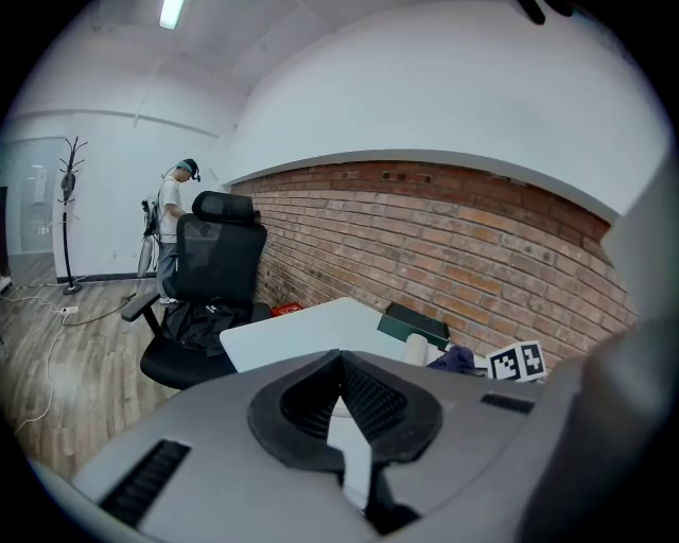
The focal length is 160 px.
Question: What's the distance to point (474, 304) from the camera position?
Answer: Around 19.6 in

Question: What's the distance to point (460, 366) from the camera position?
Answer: Around 10.8 in

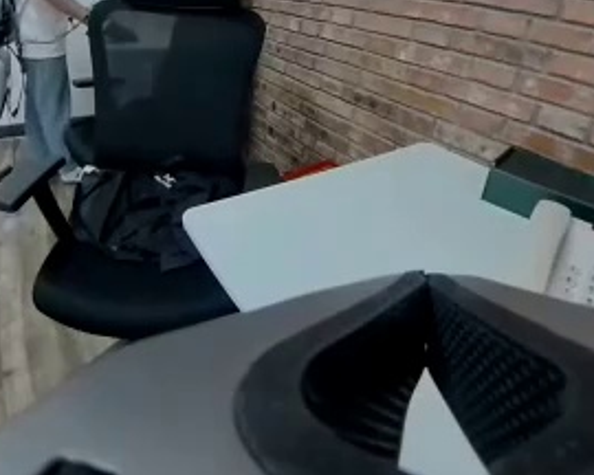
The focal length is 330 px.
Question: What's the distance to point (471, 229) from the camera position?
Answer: Around 19.7 in

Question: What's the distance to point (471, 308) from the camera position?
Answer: Around 3.5 in

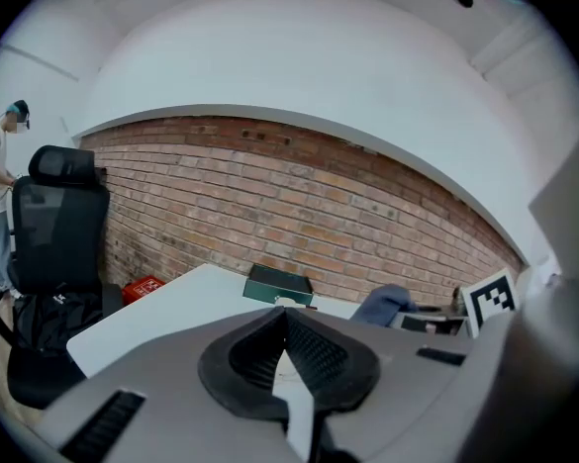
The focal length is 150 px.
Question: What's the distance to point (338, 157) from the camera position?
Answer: Around 23.6 in

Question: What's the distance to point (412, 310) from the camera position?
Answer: Around 7.1 in

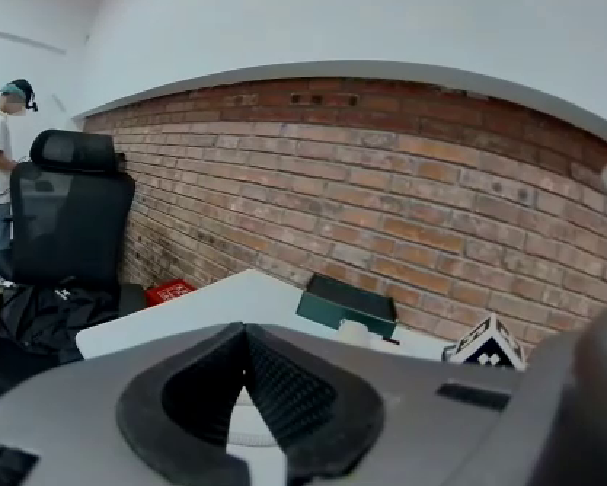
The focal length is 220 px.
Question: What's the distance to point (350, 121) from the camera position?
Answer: Around 25.0 in

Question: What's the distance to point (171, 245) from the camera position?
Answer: Around 38.3 in

